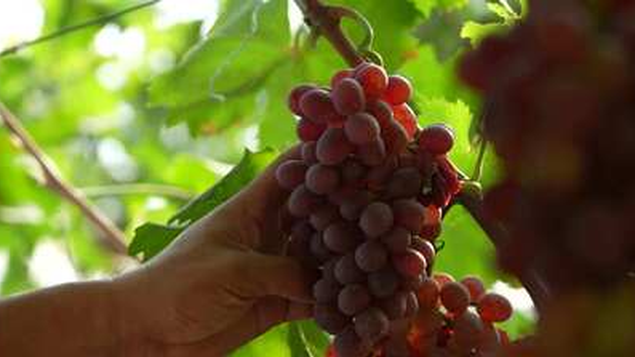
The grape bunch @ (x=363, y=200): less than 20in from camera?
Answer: No
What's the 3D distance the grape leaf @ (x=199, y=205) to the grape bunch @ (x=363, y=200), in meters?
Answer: 0.252m
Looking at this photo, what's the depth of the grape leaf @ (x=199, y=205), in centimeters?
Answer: 119.7cm
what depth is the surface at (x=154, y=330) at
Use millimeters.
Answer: 1102mm
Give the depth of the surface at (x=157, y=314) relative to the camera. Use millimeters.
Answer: 1087mm
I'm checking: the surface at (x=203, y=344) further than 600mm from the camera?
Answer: Yes
